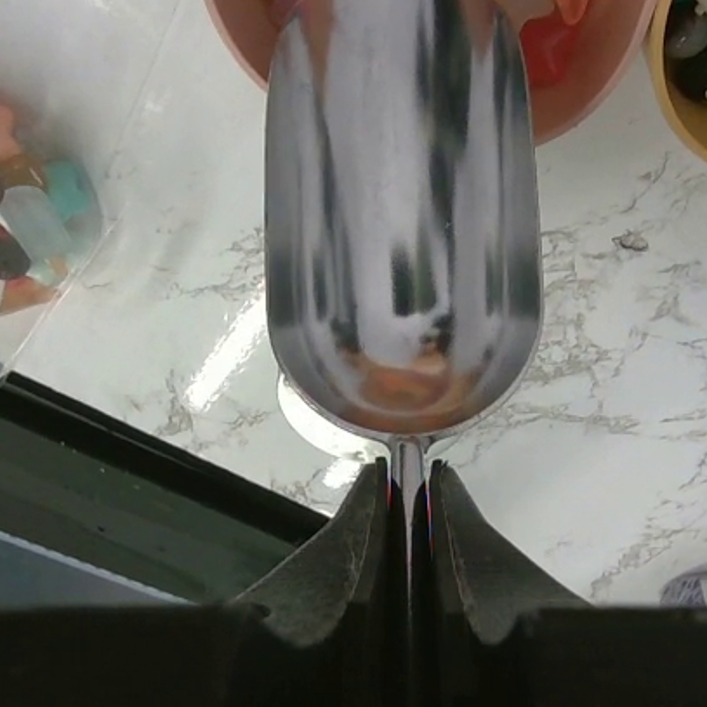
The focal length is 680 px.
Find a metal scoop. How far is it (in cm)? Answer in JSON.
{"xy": [396, 197], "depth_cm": 11.0}
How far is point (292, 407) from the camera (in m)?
0.32
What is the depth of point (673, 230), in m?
0.23
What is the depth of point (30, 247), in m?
0.22
